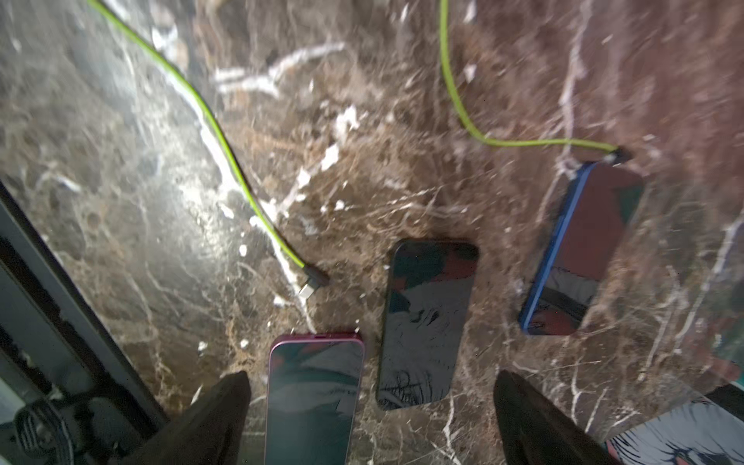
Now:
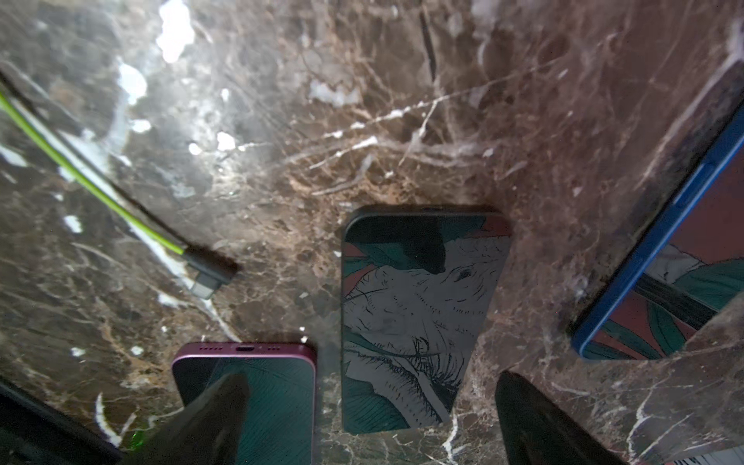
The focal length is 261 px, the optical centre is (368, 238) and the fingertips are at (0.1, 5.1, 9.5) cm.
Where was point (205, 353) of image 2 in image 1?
[296, 339]
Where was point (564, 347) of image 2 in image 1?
[516, 331]
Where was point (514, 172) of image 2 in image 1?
[476, 220]
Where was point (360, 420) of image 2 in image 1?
[385, 407]
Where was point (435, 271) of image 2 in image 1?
[440, 279]
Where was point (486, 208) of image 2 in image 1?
[464, 239]
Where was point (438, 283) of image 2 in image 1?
[441, 287]
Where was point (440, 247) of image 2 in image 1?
[443, 263]
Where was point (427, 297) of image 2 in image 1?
[435, 296]
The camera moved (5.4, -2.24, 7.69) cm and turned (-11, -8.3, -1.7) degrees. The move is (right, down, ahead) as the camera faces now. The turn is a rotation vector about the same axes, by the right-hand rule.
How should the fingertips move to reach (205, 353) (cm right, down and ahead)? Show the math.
In image 1: (296, 339)
Lens distortion: small
With the camera's turn undone = (296, 339) rotated by (11, 8.3, 1.7) degrees = (336, 281)
Disparity in x = 336 − 205 = 131 px
Pixels from centre = 336 − 368 = -32 px
Depth = (focal length × move right − pixels from centre × move ahead) ÷ disparity = (261 × 5.4 − (-32) × 7.69) ÷ 131 = (1409.4 − (-246.08)) ÷ 131 = 1655.48 ÷ 131 = 12.6 cm
Right of the camera ≈ -7.9 cm
Down from the camera ≈ 5.2 cm
From the fingertips = (right, down, depth) − fingertips = (-7.9, 5.2, 12.6) − (0.1, 5.1, 9.5) = (-8.0, 0.1, 3.1) cm
Is that point where the fingertips would close? no
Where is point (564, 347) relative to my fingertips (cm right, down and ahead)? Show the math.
In image 1: (516, 331)
Lens distortion: small
With the camera's turn undone = (516, 331) rotated by (11, 8.3, 1.7) degrees = (559, 289)
Disparity in y = 289 − 347 = -58 px
Pixels from centre = 289 − 238 = 51 px
Depth = (focal length × move down − pixels from centre × move ahead) ÷ disparity = (261 × (-2.24) − 51 × 7.69) ÷ (-58) = (-584.64 − 392.19) ÷ (-58) = -976.83 ÷ (-58) = 16.8 cm
Right of the camera ≈ 12.6 cm
Down from the camera ≈ 6.5 cm
From the fingertips = (right, down, depth) − fingertips = (12.6, 6.5, 16.8) − (0.1, 5.1, 9.5) = (12.5, 1.4, 7.3) cm
Is that point where the fingertips would close? no
